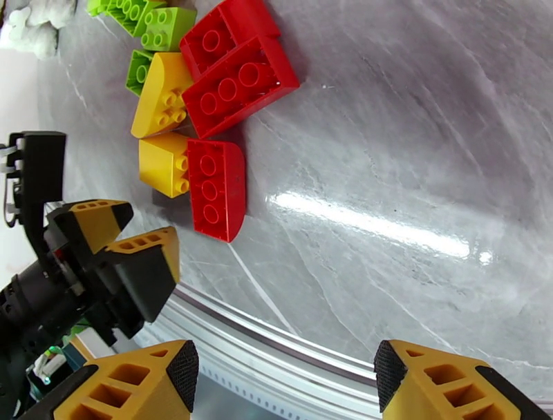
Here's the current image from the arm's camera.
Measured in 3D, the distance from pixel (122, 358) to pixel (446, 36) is 180 millimeters.
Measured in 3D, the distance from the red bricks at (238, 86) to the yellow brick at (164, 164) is 72 millimeters.
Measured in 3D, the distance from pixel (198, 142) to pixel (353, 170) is 90 millimeters.
